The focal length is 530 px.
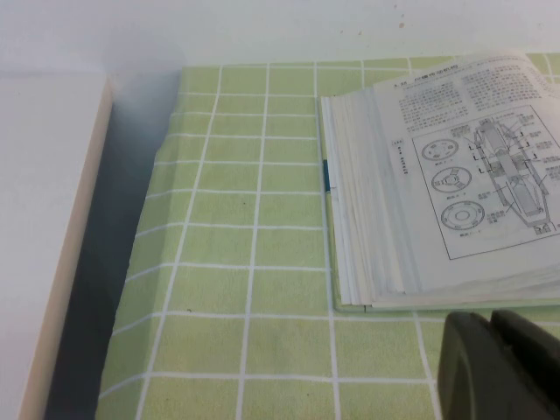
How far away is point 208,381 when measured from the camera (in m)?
0.297

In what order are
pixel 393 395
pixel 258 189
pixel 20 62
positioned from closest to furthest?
pixel 393 395 → pixel 258 189 → pixel 20 62

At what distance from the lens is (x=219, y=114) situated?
1.761 ft

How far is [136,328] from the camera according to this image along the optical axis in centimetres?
32.8

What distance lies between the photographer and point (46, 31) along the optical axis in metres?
0.579

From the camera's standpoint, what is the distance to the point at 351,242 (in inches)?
14.85

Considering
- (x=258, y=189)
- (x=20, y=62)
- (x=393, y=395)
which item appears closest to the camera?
(x=393, y=395)

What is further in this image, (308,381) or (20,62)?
(20,62)

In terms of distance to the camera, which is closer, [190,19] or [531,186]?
[531,186]

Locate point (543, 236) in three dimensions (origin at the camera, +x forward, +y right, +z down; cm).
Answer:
(33.2, 16.6, 1.3)

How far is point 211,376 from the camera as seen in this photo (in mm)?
299

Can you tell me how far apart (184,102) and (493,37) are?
365 millimetres

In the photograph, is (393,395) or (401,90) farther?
(401,90)

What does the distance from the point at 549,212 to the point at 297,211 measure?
17.4 centimetres

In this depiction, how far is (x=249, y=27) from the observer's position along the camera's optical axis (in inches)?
23.22

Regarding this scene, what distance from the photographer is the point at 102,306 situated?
2.676 ft

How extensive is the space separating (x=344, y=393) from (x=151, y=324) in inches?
4.89

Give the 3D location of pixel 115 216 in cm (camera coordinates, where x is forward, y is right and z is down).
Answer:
(77.3, -23.6, 0.0)

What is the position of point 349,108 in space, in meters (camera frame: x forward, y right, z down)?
(0.529, 0.073, -0.108)

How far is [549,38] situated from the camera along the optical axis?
0.623 metres

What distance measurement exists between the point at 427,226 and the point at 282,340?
134mm

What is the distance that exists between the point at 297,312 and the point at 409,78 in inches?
12.30

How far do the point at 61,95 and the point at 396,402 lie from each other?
1.585ft
